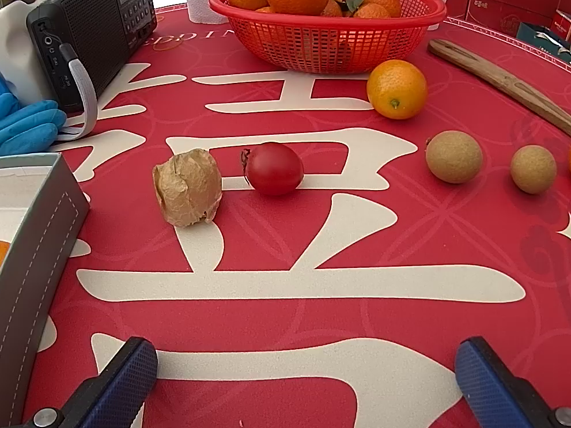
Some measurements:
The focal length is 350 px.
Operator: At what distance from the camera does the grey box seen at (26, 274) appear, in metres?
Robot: Roughly 0.101 metres from the viewpoint.
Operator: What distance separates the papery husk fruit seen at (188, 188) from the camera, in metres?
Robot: I'd estimate 0.127 metres.
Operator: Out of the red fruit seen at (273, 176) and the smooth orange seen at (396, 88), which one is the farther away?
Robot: Probably the smooth orange.
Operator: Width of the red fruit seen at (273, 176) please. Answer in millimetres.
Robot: It measures about 24 millimetres.
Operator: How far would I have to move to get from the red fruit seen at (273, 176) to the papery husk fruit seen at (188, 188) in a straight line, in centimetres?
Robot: Straight line: 3.4 centimetres.
